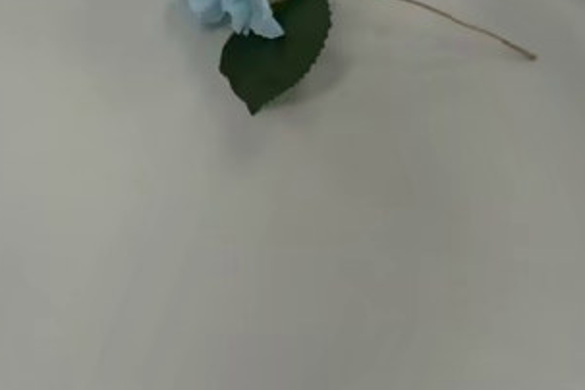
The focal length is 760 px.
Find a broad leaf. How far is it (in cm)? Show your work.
Pixel: (253, 70)
Endpoints: (231, 83), (329, 15)
Apparent size = √((329 - 231)² + (83 - 15)²) = 119 px
Real size ≈ 8.3 cm
Depth = focal length · real size / apparent size = 760 · 8.3 / 119 = 53.0 cm
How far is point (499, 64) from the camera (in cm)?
63.9
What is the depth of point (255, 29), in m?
0.523
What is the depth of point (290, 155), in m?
0.513
